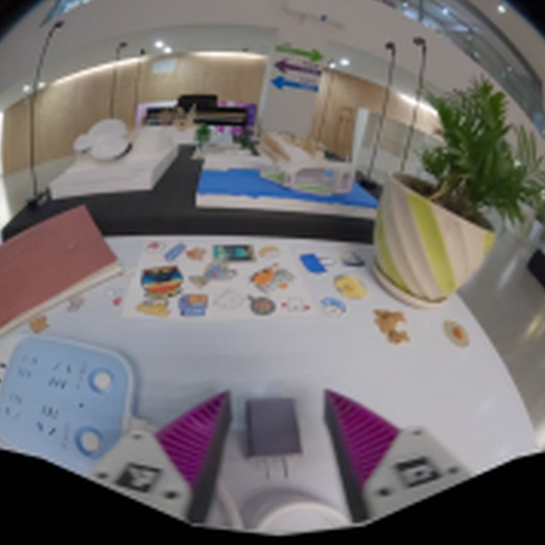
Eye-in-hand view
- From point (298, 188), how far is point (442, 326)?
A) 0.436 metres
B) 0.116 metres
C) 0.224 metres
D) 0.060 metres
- A) 0.436 metres
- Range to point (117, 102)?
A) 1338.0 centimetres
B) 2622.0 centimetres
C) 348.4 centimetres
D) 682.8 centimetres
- C) 348.4 centimetres
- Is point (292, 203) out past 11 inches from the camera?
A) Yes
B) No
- A) Yes
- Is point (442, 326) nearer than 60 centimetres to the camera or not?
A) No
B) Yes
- B) Yes
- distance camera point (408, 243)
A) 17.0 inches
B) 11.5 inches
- B) 11.5 inches
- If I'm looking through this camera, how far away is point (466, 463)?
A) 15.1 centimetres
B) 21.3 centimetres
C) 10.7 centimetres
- A) 15.1 centimetres
